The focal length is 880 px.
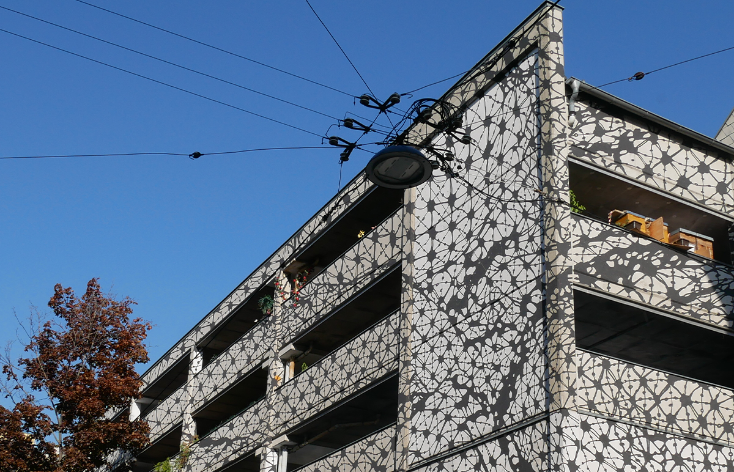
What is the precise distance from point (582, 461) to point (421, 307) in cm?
583

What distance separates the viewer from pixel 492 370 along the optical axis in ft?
53.4

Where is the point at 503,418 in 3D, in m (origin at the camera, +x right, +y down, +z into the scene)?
(2.42, 3.24, 15.61)

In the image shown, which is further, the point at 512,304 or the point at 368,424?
the point at 368,424

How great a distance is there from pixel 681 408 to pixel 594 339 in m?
3.62

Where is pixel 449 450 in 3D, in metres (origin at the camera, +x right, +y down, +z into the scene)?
(1.56, 4.09, 16.73)

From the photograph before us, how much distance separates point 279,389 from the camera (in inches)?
962

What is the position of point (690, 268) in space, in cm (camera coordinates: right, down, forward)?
(646, 65, 1759)

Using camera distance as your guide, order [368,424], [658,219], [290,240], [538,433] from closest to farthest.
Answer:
1. [538,433]
2. [658,219]
3. [368,424]
4. [290,240]

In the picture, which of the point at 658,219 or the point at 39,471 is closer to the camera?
the point at 658,219

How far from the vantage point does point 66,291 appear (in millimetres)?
29297

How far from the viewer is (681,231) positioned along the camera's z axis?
18.1 metres

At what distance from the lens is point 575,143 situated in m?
17.2

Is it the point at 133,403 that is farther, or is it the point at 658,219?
the point at 133,403

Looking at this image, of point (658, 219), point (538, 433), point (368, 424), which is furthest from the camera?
point (368, 424)

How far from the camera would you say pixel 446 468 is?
1664 cm

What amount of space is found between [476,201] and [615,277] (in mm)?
3324

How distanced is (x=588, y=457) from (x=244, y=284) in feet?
55.8

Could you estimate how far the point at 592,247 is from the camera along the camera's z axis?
16.3m

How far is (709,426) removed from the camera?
15.8 m

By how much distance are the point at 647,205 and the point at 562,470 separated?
7.20m

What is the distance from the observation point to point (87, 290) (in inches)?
1171

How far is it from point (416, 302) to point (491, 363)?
3.27 m
